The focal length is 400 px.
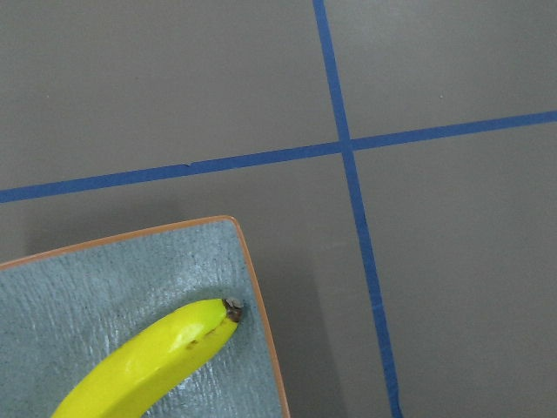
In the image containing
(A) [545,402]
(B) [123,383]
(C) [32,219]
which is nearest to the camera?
(B) [123,383]

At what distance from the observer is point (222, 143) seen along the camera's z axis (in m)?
0.340

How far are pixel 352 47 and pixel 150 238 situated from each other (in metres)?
0.244

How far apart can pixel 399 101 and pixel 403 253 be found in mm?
136

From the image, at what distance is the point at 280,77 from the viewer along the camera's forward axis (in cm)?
35.2

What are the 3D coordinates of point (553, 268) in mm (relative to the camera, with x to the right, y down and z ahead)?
(247, 52, 362)

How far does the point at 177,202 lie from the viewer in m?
0.330

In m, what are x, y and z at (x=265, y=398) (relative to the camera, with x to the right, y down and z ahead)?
(-0.009, 0.124, 0.266)

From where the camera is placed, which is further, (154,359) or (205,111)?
(205,111)

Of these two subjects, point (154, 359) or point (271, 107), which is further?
point (271, 107)

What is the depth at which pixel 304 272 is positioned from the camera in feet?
1.100

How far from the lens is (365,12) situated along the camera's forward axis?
0.369 m

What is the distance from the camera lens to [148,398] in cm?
24.6

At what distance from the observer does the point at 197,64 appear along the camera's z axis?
34.5cm

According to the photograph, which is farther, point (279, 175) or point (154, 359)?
point (279, 175)

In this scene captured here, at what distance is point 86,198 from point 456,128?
0.324 meters

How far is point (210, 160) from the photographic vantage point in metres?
0.337

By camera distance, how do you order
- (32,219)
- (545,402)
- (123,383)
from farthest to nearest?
(545,402), (32,219), (123,383)

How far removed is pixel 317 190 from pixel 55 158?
214 millimetres

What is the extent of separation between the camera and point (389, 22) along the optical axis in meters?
0.371

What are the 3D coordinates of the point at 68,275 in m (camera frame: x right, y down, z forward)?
(-0.133, 0.041, 0.255)

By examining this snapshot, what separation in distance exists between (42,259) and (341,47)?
29.2 centimetres

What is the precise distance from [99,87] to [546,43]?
16.31 inches
